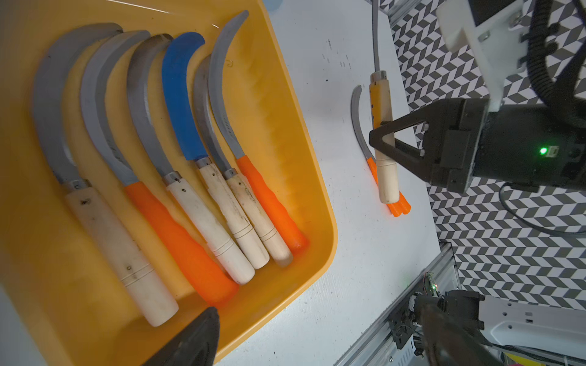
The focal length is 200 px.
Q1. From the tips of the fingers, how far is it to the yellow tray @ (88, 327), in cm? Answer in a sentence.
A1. The gap from the gripper tips to the yellow tray @ (88, 327) is around 19.4 cm.

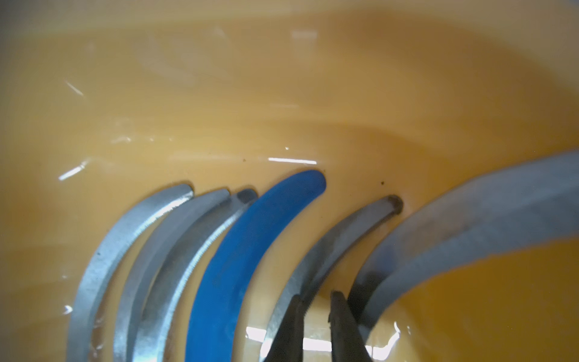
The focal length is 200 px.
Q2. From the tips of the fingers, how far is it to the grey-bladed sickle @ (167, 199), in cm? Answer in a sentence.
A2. The gap from the gripper tips to the grey-bladed sickle @ (167, 199) is around 8.0 cm.

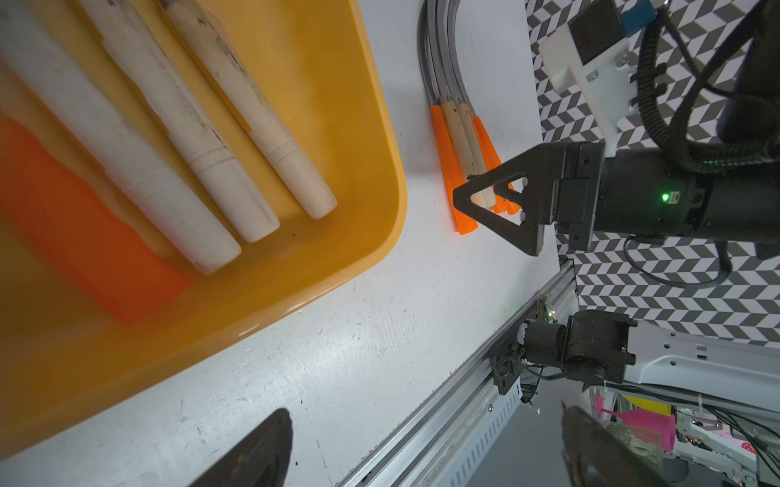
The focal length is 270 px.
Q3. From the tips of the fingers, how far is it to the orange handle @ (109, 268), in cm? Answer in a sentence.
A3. The gap from the gripper tips to the orange handle @ (109, 268) is around 15.1 cm.

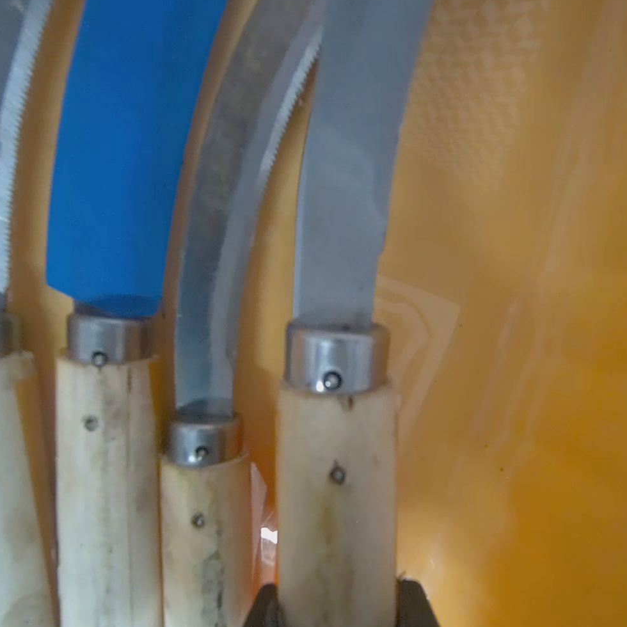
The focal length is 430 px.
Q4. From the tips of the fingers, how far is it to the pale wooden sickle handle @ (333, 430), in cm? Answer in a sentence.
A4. The gap from the gripper tips to the pale wooden sickle handle @ (333, 430) is around 4.7 cm.

